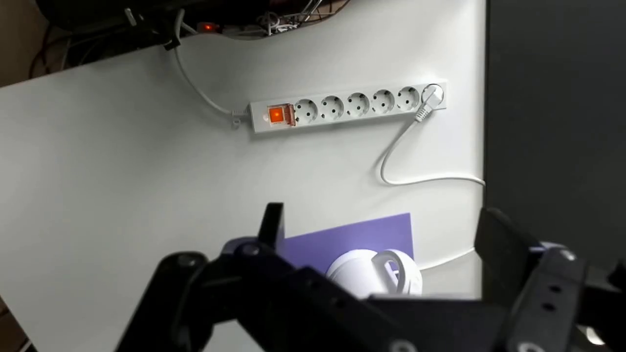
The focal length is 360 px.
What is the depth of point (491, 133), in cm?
66.0
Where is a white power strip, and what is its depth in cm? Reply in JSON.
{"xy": [379, 101], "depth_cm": 59.5}
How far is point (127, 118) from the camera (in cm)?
55.8
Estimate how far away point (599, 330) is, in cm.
11.6
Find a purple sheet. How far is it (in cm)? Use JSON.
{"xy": [311, 250], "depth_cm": 67.6}
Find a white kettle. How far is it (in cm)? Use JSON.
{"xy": [359, 272], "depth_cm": 62.6}
